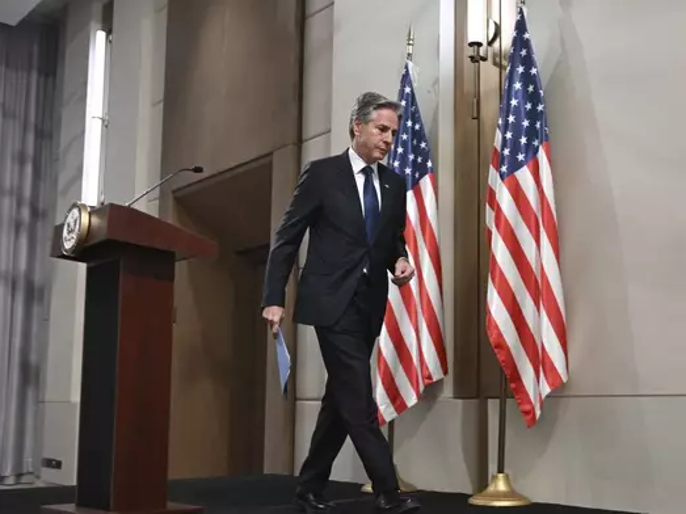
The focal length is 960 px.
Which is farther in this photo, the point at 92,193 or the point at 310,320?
the point at 92,193

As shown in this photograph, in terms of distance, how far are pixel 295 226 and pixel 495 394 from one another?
146cm

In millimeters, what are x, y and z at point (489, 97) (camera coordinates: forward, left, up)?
(4577, -700, 759)

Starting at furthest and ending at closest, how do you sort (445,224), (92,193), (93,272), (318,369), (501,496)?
1. (92,193)
2. (318,369)
3. (445,224)
4. (501,496)
5. (93,272)

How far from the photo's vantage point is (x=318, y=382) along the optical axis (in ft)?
17.8

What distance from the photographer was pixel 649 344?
372cm

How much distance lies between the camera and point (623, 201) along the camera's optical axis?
153 inches

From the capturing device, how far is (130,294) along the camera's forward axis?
118 inches

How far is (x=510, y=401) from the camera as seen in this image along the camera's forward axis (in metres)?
4.21

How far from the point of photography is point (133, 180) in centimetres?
747

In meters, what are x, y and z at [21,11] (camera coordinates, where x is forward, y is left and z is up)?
(8.48, 2.82, 2.16)

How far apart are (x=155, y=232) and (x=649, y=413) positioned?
2000mm

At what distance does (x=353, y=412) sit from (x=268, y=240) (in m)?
3.76

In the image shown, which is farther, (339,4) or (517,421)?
(339,4)

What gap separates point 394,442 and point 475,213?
119cm

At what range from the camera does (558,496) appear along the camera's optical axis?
397 centimetres

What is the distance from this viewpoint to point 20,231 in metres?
8.90

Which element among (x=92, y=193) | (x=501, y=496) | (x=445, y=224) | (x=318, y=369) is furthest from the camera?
(x=92, y=193)

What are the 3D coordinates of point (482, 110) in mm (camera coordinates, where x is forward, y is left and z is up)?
(4617, -668, 703)

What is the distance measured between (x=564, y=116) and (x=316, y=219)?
1.38 meters

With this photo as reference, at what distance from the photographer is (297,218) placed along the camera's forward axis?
3.39 m

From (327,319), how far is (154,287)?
581 millimetres
